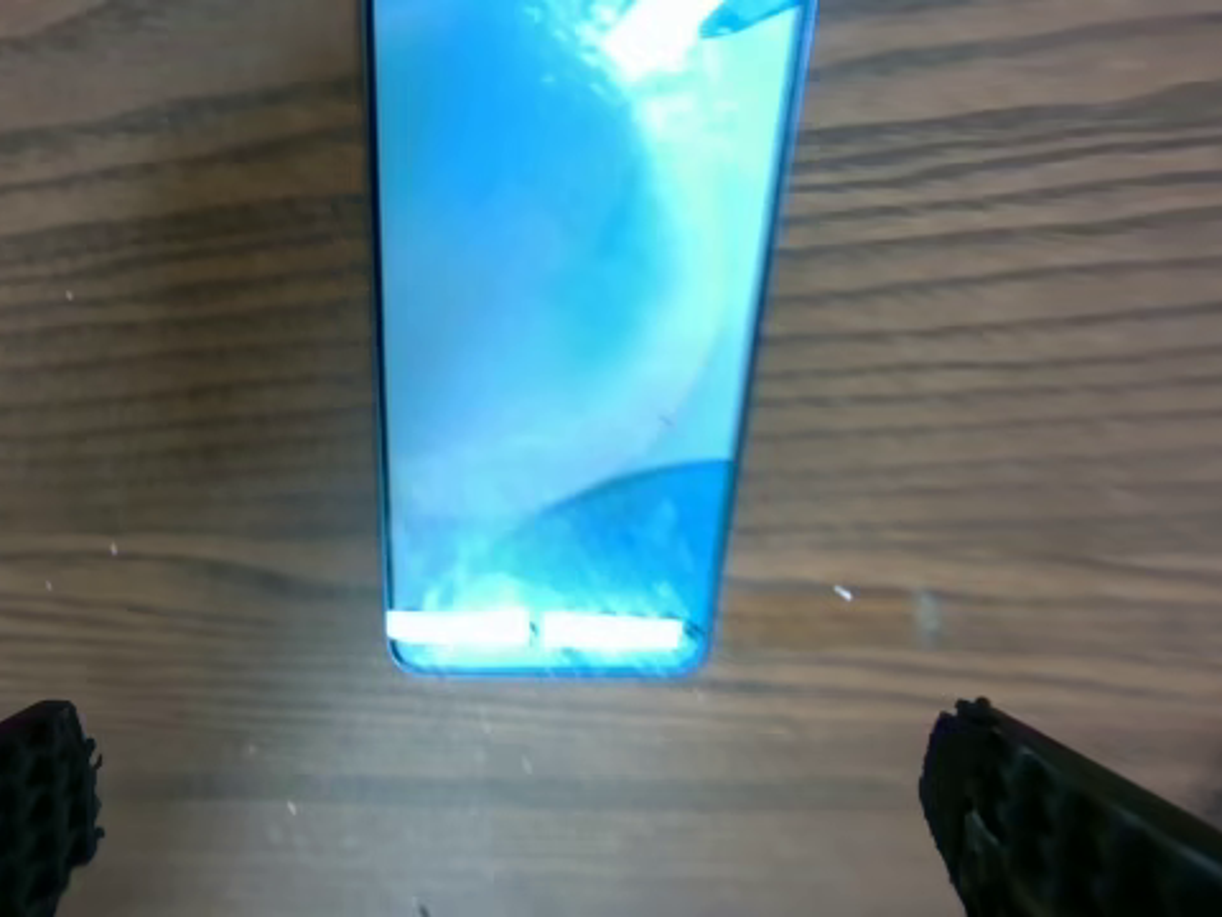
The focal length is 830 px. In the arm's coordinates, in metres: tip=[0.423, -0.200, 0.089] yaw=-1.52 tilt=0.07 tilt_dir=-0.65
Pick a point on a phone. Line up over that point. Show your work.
Phone: at (581, 118)
Where the gripper would land: (475, 463)
Error right in the image ≈ 0.018 m
Error up in the image ≈ 0.067 m
Image right, in the arm's axes = (cos(yaw), sin(yaw)) = (cos(-1.52), sin(-1.52)) = (0.051, -0.999)
Image up, in the arm's axes = (-sin(yaw), cos(yaw)) = (0.999, 0.051)
Move = error right × image right + error up × image up = 0.018 × (0.051, -0.999) + 0.067 × (0.999, 0.051) = (0.068, -0.015) m
Goal = tip + move = (0.423, -0.200) + (0.068, -0.015) = (0.491, -0.215) m
Length of the move = √(0.068² + (-0.015)²) = 0.070 m
Lined up before the move (within 0.02 m)? 0.070 ≥ 0.02, so no
